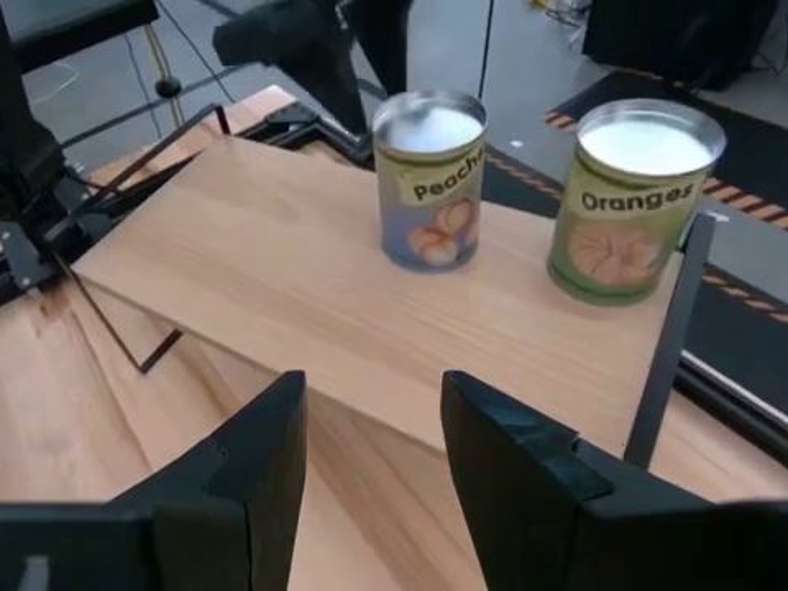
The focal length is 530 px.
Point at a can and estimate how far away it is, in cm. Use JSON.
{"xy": [650, 142], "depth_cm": 26.8}
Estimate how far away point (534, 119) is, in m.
2.196
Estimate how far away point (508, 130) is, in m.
2.178
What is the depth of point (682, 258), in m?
0.330
